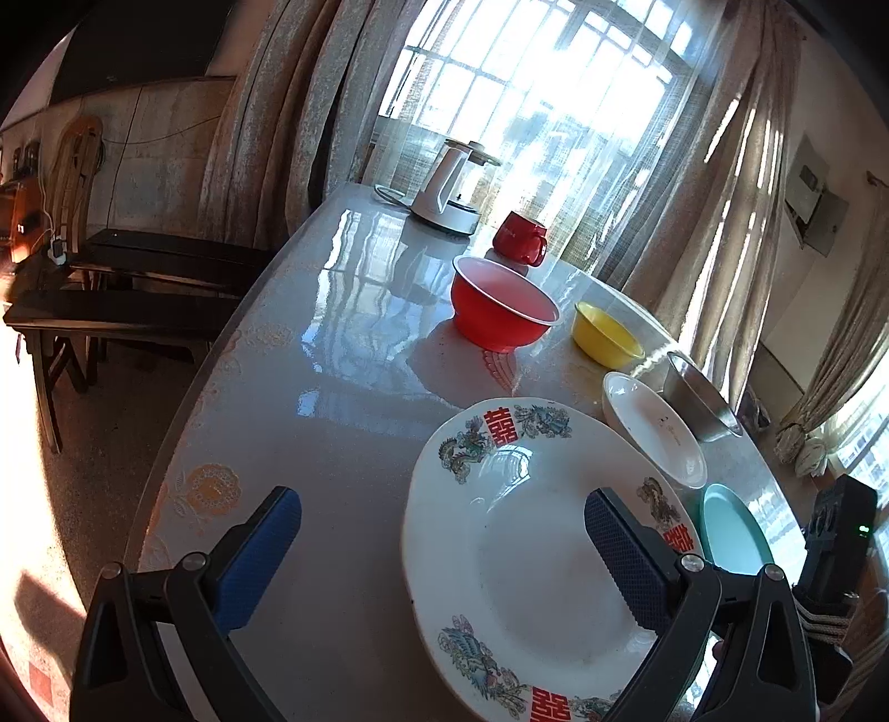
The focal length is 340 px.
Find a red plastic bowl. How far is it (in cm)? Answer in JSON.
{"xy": [501, 311], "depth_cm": 26.1}
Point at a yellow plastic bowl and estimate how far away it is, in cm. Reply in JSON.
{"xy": [603, 339], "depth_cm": 37.0}
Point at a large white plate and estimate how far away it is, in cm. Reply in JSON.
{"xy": [523, 615], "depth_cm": 12.8}
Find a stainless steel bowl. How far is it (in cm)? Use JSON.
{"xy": [689, 392], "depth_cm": 35.6}
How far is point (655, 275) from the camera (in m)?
1.029
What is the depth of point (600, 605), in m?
0.142
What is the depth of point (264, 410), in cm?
16.7
